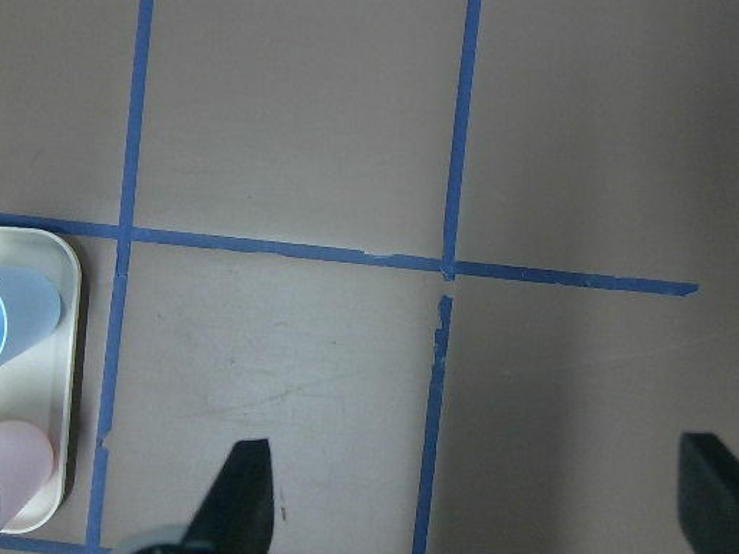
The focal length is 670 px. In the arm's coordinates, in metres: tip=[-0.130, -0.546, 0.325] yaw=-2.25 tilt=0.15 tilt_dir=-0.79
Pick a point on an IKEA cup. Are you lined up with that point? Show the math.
IKEA cup: pixel (9, 306)
Where the gripper would land: (435, 307)
Error right in the picture: about -0.266 m
Error up in the picture: about 0.016 m
Picture right, in the arm's axes = (cos(yaw), sin(yaw)) = (cos(-2.25), sin(-2.25)) = (-0.628, -0.778)
Picture up, in the arm's axes = (-sin(yaw), cos(yaw)) = (0.778, -0.628)
Move = error right * picture right + error up * picture up = -0.266 * (-0.628, -0.778) + 0.016 * (0.778, -0.628) = (0.179, 0.197) m
Target = tip + move = (-0.130, -0.546) + (0.179, 0.197) = (0.049, -0.349) m
Distance to move = sqrt(0.179^2 + 0.197^2) = 0.266 m
Lined up (within 0.02 m)? 0.266 >= 0.02, so no
